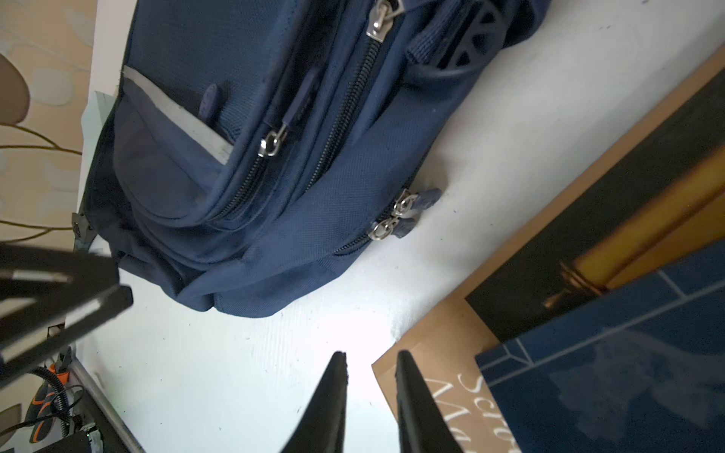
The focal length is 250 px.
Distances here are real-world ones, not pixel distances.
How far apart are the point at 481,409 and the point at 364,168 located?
0.364 feet

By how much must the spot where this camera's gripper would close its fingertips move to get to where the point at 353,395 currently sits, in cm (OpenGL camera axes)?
(-0.9, -5.8, -7.3)

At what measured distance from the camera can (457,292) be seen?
0.122 metres

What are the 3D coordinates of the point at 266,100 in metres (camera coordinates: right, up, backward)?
(-0.045, 0.049, -0.111)

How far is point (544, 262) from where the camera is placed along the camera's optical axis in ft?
0.350

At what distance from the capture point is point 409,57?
0.098 metres

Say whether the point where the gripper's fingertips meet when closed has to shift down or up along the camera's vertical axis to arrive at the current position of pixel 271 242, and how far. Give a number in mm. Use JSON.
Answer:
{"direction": "up", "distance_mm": 40}

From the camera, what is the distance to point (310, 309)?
0.187 metres

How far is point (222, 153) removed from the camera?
13.5 centimetres

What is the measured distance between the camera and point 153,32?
0.195 m

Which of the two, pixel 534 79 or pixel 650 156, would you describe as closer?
pixel 650 156

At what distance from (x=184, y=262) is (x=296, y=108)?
0.404 feet

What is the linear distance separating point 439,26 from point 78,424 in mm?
622

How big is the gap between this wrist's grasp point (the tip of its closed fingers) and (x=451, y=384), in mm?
52

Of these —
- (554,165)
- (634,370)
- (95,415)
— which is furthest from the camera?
(95,415)

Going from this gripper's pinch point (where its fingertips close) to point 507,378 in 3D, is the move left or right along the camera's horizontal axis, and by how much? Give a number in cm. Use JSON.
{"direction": "right", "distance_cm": 5.4}

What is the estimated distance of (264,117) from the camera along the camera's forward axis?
0.113 metres

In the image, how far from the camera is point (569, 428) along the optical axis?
0.085 metres

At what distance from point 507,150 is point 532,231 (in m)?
0.042

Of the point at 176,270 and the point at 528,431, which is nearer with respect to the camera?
the point at 528,431

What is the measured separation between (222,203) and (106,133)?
23.2cm

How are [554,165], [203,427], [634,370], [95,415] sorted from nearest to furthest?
[634,370]
[554,165]
[203,427]
[95,415]

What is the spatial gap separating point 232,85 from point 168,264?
122 mm

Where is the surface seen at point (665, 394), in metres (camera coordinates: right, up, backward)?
(0.088, -0.048, -0.074)

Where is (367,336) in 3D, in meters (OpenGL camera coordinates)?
(-0.001, -0.070, -0.163)

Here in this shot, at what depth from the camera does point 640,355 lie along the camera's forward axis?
3.09 inches
